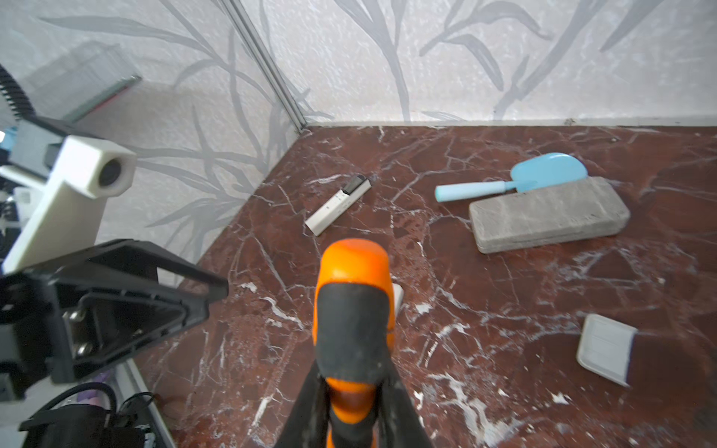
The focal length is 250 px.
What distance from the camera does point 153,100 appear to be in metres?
0.570

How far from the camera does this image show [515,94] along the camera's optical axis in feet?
1.548

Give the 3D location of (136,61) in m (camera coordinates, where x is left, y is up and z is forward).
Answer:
(0.452, 0.329, 0.536)

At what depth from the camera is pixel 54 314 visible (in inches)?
5.62

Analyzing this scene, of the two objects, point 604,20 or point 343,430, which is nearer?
point 343,430

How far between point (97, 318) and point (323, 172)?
1.703ft

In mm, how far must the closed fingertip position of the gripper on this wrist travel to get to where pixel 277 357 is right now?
358

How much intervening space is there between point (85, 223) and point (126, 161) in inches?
1.87

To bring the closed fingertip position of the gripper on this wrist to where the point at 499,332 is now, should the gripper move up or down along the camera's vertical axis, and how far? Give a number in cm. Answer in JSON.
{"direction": "down", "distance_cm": 7.0}

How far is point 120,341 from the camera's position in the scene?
0.163 m

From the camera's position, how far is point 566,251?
1.059ft

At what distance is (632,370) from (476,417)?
15.4cm

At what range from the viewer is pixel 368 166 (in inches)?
22.68

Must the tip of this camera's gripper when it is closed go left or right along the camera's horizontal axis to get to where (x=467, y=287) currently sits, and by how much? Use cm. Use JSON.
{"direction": "right", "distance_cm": 16.4}

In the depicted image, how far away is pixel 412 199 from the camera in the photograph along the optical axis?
0.472m

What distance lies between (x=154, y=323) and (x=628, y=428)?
0.401m

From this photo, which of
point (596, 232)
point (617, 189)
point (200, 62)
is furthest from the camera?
point (200, 62)

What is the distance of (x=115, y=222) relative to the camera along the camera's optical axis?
1.851ft

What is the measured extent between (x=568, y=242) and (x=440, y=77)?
1.241ft

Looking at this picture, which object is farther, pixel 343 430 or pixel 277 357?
pixel 277 357

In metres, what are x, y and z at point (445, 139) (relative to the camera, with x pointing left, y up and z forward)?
(-0.201, 0.169, 0.525)

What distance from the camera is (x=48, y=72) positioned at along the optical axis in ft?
1.468

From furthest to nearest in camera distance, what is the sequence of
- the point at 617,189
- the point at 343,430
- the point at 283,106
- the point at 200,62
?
the point at 283,106
the point at 200,62
the point at 617,189
the point at 343,430

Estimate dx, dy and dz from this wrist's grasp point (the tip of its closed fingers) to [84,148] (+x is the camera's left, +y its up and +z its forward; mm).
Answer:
(155, 93, 55)

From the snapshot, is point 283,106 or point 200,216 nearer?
point 200,216

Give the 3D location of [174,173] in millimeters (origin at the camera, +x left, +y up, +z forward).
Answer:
(437, 122, 631)

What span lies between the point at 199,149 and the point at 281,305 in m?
0.469
